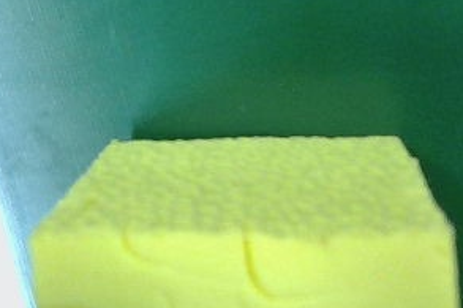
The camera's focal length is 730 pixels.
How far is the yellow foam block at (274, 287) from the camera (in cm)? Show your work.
Actual size ≈ 6.0 cm
Endpoints: (35, 287), (455, 287)
Apparent size = 455 - 35 = 420 px
Depth = focal length × actual size / apparent size = 730 × 6.0 / 420 = 10.4 cm
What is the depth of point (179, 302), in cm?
10.5
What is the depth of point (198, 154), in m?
0.14
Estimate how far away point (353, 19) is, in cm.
14.8
